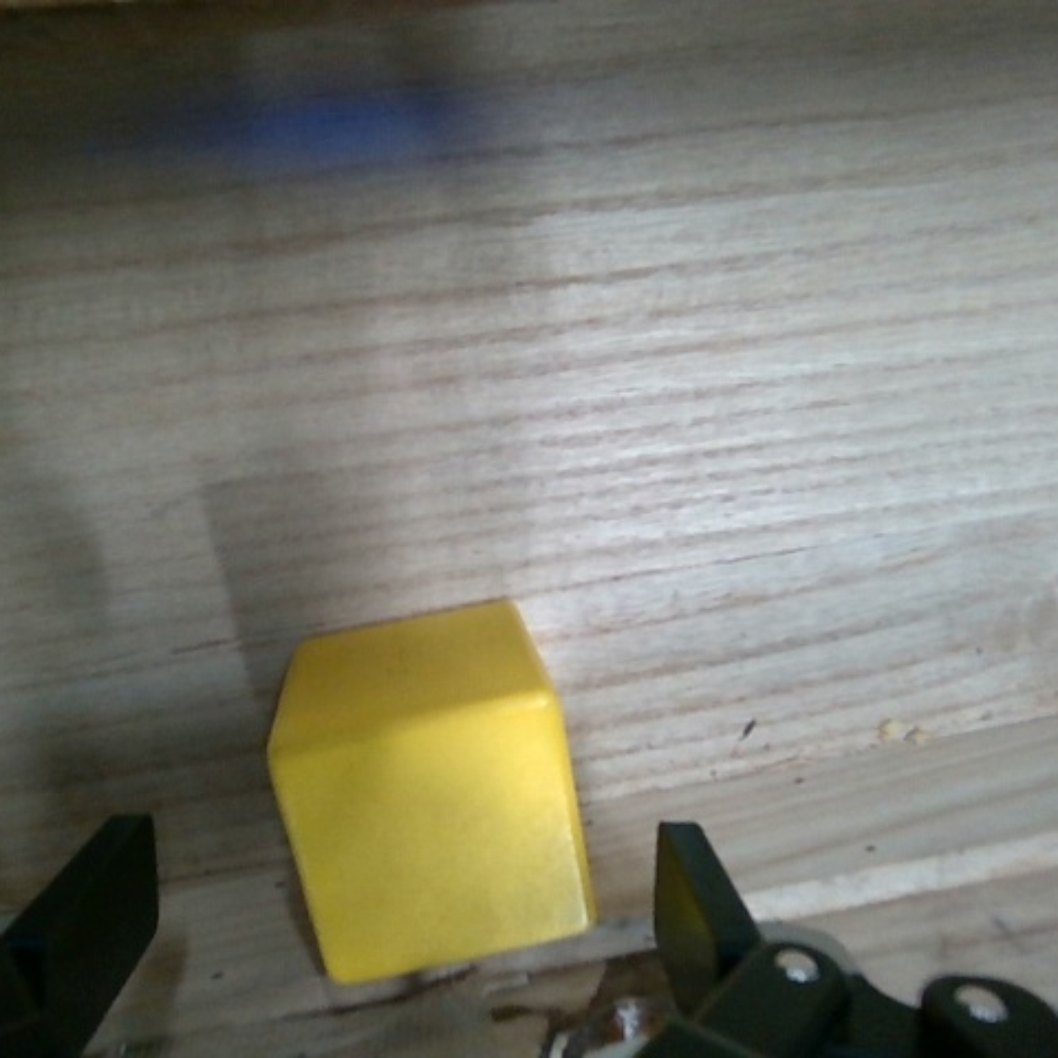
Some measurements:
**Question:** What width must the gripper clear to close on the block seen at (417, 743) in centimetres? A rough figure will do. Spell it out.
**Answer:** five centimetres

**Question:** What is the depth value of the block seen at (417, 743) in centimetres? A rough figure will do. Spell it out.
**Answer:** fourteen centimetres

